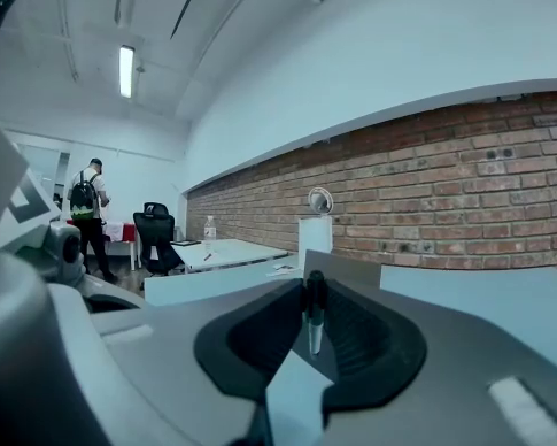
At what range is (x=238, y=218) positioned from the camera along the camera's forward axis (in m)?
1.62

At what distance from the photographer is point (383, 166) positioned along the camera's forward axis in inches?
25.09

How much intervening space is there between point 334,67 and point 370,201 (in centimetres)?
74.4

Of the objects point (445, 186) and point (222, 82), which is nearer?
point (445, 186)

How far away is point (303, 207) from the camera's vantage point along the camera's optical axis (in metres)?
1.01

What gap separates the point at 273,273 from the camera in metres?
0.67

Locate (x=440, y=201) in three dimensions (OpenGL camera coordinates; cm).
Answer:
(59.4, 6.1, -46.9)

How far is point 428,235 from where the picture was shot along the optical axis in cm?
50.8

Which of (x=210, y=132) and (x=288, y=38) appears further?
(x=210, y=132)

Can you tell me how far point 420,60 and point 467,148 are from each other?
0.41m

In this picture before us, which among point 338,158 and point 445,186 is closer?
point 445,186

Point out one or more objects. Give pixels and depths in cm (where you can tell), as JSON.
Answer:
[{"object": "pen", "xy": [315, 312], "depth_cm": 11.1}, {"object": "person", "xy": [89, 215]}]

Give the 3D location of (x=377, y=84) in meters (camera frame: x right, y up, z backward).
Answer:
(0.395, 0.578, -0.507)

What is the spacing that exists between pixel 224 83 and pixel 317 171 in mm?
2116

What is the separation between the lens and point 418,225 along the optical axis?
53.8 centimetres

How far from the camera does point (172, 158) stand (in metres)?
3.16

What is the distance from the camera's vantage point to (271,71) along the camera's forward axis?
109.1 cm

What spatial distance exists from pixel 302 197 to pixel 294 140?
331mm
